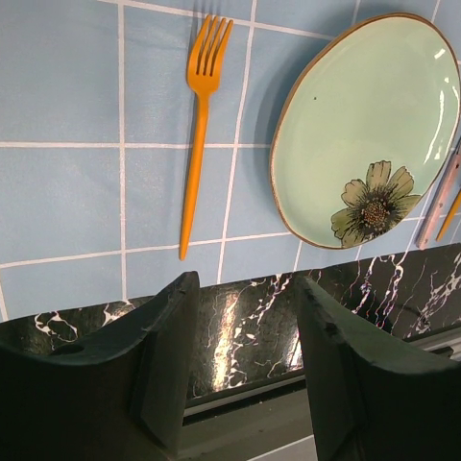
> If the pale green flower-printed plate at (369,120) were dragged vertically to the bottom of the photo, would the bottom-left quarter contain it?
(1) yes
(2) no
(2) no
> Nudging the pale green flower-printed plate at (369,120) so it sits further from the image's vertical centre line means moving it which way, left or right?
(1) right
(2) left
(1) right
